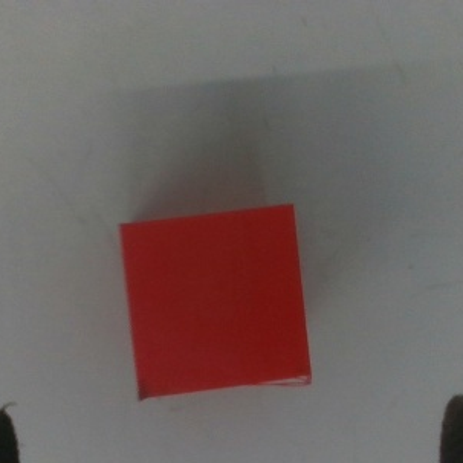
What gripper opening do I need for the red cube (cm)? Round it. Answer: 5 cm.
